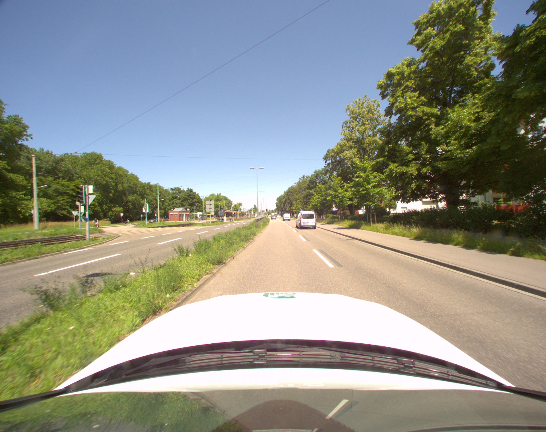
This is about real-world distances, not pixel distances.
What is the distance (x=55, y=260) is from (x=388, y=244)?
14.2 m

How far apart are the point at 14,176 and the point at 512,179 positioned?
6034cm

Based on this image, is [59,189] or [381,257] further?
[59,189]

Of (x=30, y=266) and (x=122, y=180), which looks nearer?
(x=30, y=266)

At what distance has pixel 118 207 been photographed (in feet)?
244

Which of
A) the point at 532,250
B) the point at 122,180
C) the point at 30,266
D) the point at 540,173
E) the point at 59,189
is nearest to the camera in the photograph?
the point at 532,250

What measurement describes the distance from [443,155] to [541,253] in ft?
33.7

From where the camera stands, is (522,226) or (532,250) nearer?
(532,250)

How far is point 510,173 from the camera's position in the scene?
9416 mm

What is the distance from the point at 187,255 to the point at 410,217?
17888 mm

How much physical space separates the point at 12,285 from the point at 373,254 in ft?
34.2

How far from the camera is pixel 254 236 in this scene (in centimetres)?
1354

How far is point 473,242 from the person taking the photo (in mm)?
7744

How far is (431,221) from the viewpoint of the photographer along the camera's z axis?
15.2 m

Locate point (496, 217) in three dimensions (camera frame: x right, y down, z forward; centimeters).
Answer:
(1141, 12, 1062)

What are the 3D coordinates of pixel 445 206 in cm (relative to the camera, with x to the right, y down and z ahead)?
(1237, -62, 1499)

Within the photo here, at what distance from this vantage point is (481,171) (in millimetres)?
14769

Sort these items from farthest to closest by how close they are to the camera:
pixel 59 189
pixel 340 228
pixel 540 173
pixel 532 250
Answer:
1. pixel 59 189
2. pixel 340 228
3. pixel 540 173
4. pixel 532 250

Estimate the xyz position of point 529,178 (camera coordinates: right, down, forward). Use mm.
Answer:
(10951, -1544, 8848)

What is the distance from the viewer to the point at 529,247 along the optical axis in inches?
250

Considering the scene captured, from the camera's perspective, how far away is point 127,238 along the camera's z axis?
16087 mm

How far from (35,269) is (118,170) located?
256 feet

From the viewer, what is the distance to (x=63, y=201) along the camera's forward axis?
49454 mm
